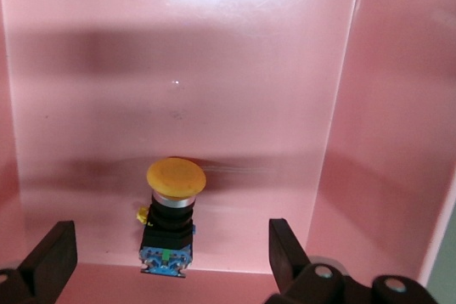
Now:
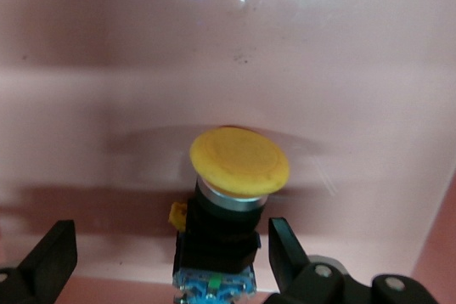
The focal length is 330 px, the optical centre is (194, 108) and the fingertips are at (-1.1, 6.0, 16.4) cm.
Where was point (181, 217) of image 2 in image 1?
[144, 215]
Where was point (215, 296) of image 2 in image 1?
[167, 266]
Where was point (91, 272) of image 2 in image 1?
[87, 258]
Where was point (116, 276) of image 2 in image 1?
[105, 261]
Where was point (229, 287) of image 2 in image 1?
[175, 259]
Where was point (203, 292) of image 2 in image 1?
[159, 264]
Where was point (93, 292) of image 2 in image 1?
[89, 273]
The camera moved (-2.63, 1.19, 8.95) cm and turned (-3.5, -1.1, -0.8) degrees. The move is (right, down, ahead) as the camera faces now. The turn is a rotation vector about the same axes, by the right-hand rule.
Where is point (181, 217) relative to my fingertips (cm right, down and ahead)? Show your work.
Same point in image 1: (144, 215)
Lens distortion: small
With the camera's turn undone = (144, 215) rotated by (3.5, 1.1, 0.8) degrees = (150, 192)
Shift in x = 150 - 181 = -31 px
Pixels from centre = 150 - 194 = -44 px
Depth = (focal length × move right - pixels from centre × move ahead) / shift = (330 × (-2.63) - (-44) × 8.95) / (-31) = (-867.9 - (-393.8)) / (-31) = -474.1 / (-31) = 15.3 cm
Right of the camera = (x - centre x) × depth / focal length = (181 - 194) × 15.3 / 330 = -0.6 cm
Down from the camera = (y - centre y) × depth / focal length = (217 - 108) × 15.3 / 330 = 5.1 cm
Offset = (right, down, depth) - fingertips = (-0.6, 5.1, 15.3) - (-1.1, 6.0, 16.4) = (0.5, -0.9, -1.1) cm
Would the fingertips close on that exact spot? yes
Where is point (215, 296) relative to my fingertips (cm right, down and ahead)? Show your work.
Same point in image 1: (167, 266)
Lens distortion: small
With the camera's turn undone = (167, 266) rotated by (3.5, 1.1, 0.8) degrees = (172, 241)
Shift in y = 241 - 296 = -55 px
Pixels from centre = 241 - 108 = 133 px
Depth = (focal length × move down - pixels from centre × move ahead) / shift = (330 × 1.19 - 133 × 8.95) / (-55) = (392.7 - 1190.35) / (-55) = -797.65 / (-55) = 14.5 cm
Right of the camera = (x - centre x) × depth / focal length = (215 - 194) × 14.5 / 330 = 0.9 cm
Down from the camera = (y - centre y) × depth / focal length = (296 - 108) × 14.5 / 330 = 8.3 cm
Offset = (right, down, depth) - fingertips = (0.9, 8.3, 14.5) - (-1.1, 6.0, 16.4) = (2.0, 2.3, -1.9) cm
Would the fingertips close on that exact spot? no
